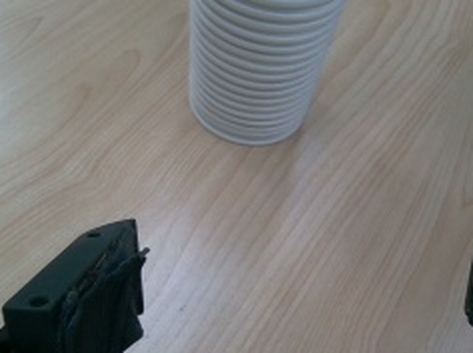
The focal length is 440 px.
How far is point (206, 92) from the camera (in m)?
0.231
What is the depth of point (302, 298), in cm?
21.1
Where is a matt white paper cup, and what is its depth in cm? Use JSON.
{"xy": [260, 38], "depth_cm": 19.2}
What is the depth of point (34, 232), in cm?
20.6
